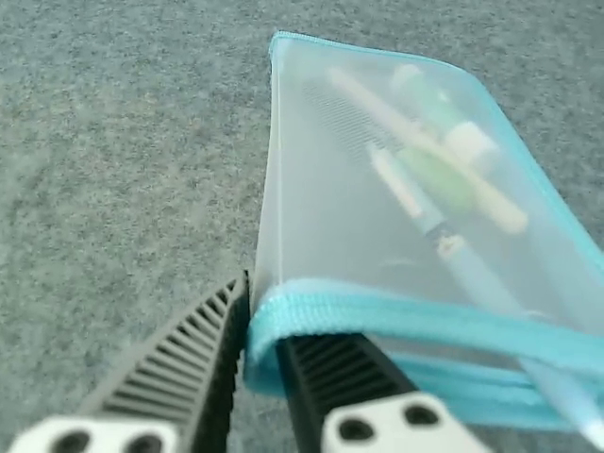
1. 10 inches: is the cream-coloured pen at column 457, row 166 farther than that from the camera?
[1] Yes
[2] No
[2] No
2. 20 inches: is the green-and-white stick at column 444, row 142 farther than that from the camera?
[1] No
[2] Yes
[1] No
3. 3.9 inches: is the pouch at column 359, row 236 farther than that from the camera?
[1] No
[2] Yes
[2] Yes
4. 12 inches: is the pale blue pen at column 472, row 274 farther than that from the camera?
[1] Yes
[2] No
[2] No
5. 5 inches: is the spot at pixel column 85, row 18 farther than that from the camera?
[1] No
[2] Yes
[2] Yes
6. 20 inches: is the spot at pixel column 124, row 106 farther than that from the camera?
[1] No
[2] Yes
[1] No
